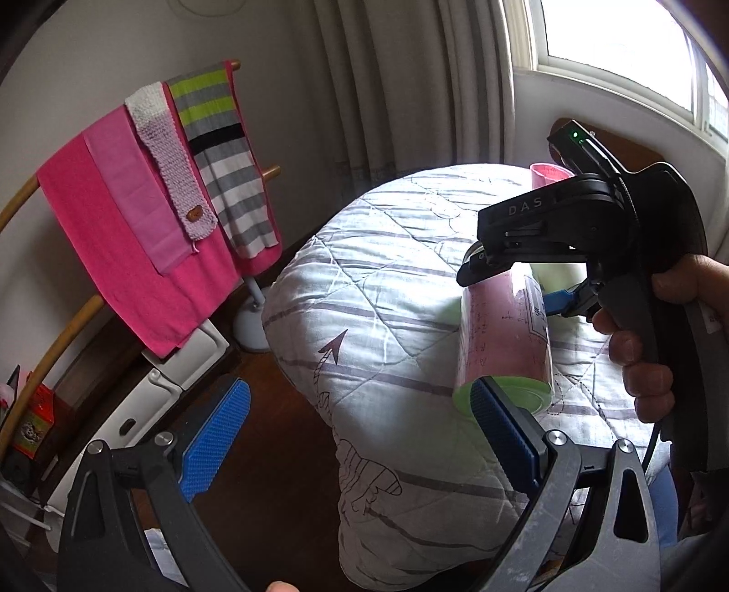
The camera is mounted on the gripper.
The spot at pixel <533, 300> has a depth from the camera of 16.3 cm.
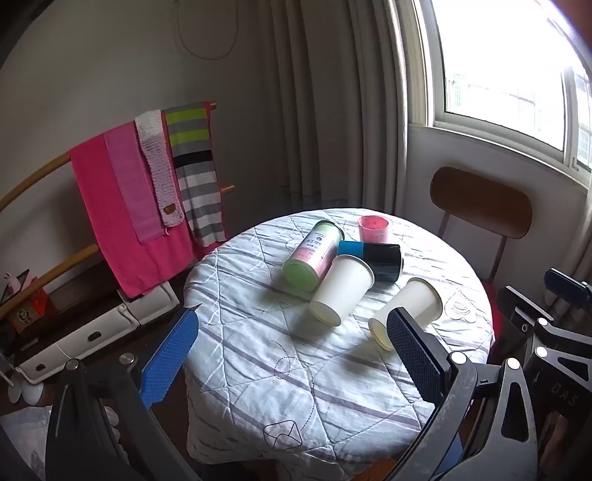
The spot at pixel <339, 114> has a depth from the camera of 96.9 cm.
